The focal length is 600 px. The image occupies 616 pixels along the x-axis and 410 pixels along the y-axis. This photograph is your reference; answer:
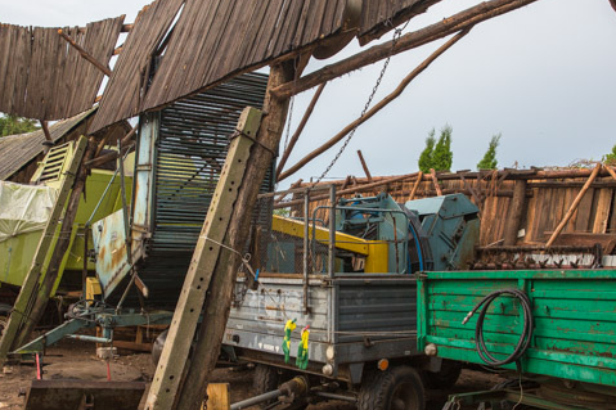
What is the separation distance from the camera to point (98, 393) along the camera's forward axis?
6.48m

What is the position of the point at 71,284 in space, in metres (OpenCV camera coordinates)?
(-4.75, 1.61, 11.97)

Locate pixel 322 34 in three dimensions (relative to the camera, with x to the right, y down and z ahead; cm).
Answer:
(11, -134, 477)

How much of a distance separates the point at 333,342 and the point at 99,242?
546 centimetres

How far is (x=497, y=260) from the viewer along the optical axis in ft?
35.3

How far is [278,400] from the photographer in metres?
6.46

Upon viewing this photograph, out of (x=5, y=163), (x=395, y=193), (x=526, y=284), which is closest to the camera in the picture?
(x=526, y=284)

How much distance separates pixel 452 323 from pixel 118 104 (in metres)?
6.05

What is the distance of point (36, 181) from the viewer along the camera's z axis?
13506 millimetres

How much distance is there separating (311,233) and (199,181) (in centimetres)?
186

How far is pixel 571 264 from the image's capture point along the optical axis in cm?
984

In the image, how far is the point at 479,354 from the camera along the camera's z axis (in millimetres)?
4223

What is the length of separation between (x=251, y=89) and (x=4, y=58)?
347 inches

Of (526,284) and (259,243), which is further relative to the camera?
(259,243)

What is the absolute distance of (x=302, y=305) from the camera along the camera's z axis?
6021 mm

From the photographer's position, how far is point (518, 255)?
10.6m

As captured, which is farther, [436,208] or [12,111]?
[12,111]

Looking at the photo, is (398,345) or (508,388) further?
(398,345)

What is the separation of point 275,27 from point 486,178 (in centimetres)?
758

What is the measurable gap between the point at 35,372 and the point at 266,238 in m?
4.38

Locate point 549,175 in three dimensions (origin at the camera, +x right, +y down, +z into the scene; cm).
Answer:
(440, -53, 1093)

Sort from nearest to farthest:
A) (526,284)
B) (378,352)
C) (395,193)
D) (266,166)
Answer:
(526,284), (266,166), (378,352), (395,193)

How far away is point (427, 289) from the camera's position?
486 cm
